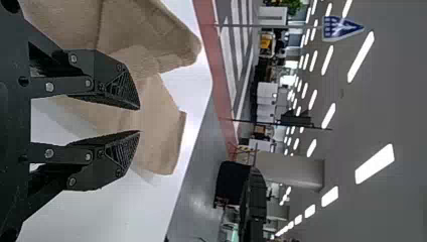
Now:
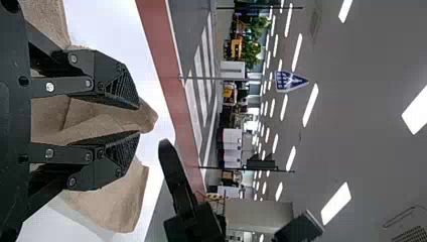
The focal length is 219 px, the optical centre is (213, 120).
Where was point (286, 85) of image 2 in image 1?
[335, 32]
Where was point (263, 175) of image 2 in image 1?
[296, 131]
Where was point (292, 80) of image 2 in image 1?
[343, 26]
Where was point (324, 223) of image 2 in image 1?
[358, 182]
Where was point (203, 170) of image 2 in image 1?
[236, 123]
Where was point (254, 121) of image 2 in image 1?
[291, 75]
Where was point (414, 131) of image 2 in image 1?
out of view
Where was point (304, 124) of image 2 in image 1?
[349, 79]
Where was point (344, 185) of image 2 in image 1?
[388, 146]
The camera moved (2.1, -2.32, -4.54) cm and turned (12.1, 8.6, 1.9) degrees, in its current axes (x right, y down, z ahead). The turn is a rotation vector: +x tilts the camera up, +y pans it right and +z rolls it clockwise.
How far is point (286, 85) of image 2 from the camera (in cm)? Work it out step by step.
Same point in image 1: (335, 32)
Lens distortion: small
With the camera's turn undone = (335, 32) rotated by (-12.1, -8.6, -1.9) degrees = (288, 83)
Shift in x = 288 - 286 = 2 px, too small to triangulate
Depth ≈ 325.1 cm
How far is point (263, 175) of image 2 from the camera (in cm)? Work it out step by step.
Same point in image 1: (296, 131)
Lens distortion: small
With the camera's turn undone = (296, 131) rotated by (-12.1, -8.6, -1.9) degrees = (263, 175)
Shift in x = 263 - 263 = 0 px, too small to triangulate
Depth ≈ 901.8 cm
